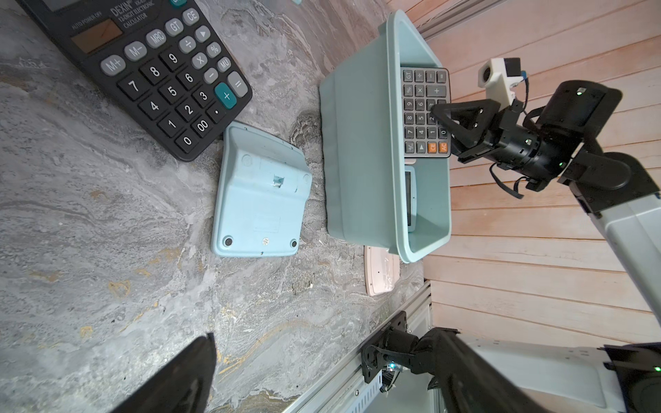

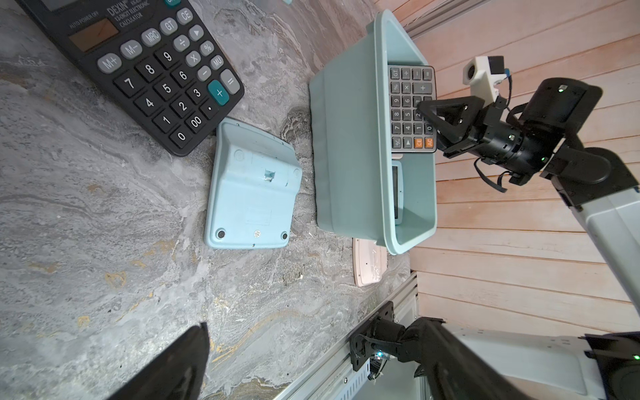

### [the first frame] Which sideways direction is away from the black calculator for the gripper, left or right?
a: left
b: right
b

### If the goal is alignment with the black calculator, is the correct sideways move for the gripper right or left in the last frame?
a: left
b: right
a

